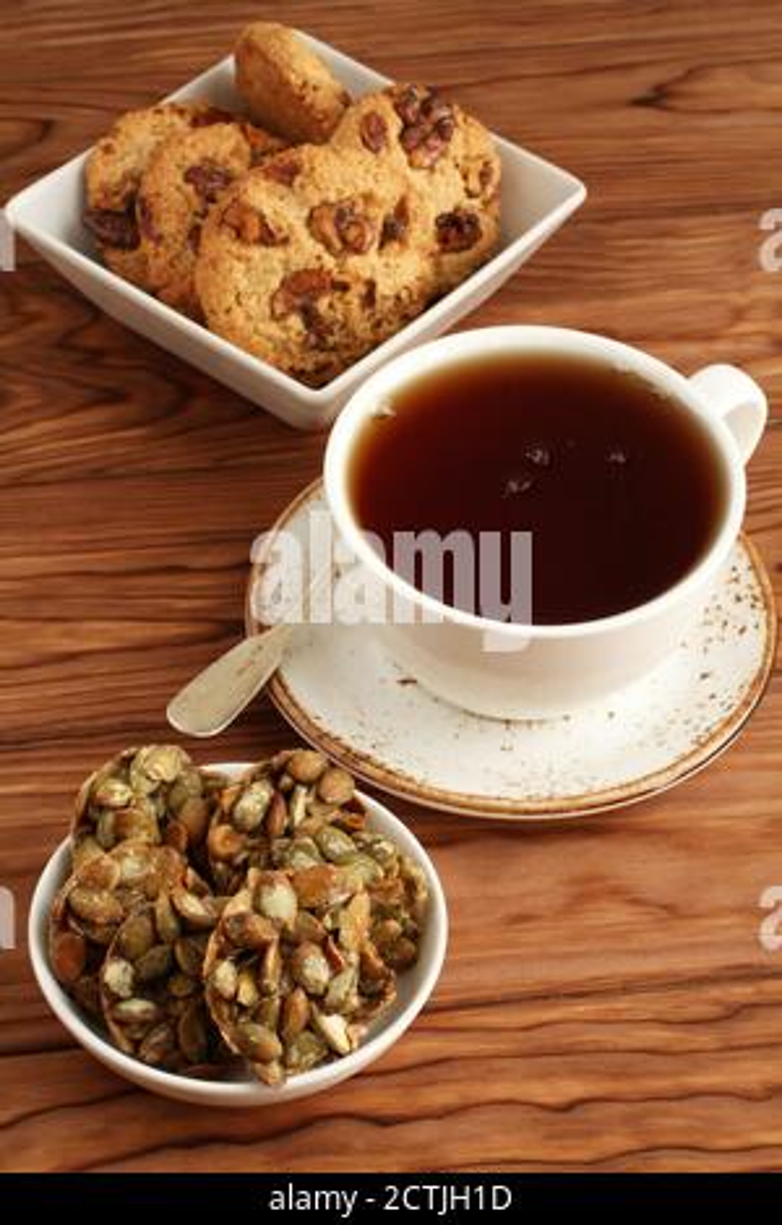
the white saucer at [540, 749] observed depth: 803 millimeters
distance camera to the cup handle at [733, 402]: 823 millimeters
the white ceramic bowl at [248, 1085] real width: 97 millimeters
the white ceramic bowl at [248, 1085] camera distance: 720 millimeters
